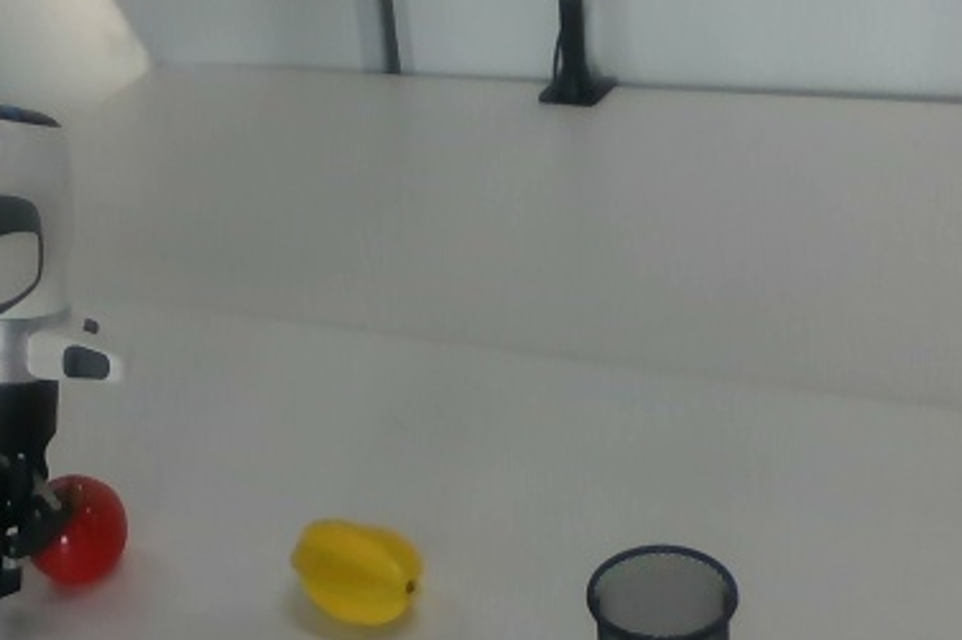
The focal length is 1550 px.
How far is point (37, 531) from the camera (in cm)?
109.2
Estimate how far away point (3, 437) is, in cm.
107.2
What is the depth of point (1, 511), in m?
1.107
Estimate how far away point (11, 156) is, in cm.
98.6
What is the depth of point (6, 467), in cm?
109.6
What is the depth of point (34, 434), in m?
1.083
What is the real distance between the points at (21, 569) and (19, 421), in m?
0.130
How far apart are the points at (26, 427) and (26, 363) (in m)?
0.052
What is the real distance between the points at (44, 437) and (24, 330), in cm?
9.0
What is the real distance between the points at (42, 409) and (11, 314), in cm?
8.0
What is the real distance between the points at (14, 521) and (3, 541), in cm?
1.6
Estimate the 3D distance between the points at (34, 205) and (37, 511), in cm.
21.7
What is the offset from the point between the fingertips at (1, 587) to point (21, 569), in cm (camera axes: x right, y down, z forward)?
1.9, -1.5, -1.8
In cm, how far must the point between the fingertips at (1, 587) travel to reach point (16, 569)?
3.2
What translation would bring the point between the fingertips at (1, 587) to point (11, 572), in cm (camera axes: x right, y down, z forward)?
1.3, -1.4, -2.5
